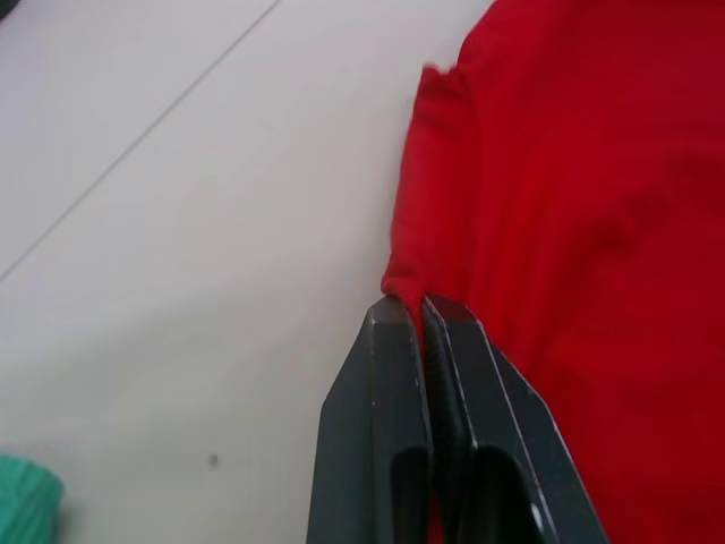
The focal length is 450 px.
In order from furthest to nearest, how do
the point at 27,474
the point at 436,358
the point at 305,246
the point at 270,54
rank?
the point at 270,54 → the point at 305,246 → the point at 27,474 → the point at 436,358

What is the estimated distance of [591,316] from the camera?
3.98 inches

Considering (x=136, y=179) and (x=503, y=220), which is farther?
(x=136, y=179)

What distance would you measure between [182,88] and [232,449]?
0.184 m

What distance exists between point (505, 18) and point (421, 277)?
0.126m

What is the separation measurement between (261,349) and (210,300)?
27 millimetres

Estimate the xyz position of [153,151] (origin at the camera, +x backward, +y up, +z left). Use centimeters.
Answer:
(-19.7, 5.3, 9.2)

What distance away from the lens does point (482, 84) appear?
0.495 feet

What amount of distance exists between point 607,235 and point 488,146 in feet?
0.150

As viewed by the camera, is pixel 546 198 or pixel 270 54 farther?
pixel 270 54

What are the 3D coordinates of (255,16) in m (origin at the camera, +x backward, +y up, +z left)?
(-0.255, 0.146, 0.061)

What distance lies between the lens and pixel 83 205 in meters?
0.183

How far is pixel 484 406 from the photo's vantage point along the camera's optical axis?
6.1cm

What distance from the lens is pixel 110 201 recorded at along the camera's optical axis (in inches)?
7.16

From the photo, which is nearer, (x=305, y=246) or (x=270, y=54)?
(x=305, y=246)

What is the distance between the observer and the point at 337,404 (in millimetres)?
64

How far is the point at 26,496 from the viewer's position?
0.104 meters

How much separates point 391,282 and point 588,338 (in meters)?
0.046

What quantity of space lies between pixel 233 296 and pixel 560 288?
9.5 cm

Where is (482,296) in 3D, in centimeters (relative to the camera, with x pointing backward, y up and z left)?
(-10.6, -0.6, -2.9)

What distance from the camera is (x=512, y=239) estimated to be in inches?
4.56

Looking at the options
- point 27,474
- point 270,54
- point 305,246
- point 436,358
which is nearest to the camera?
point 436,358

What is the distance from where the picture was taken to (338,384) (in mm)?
67
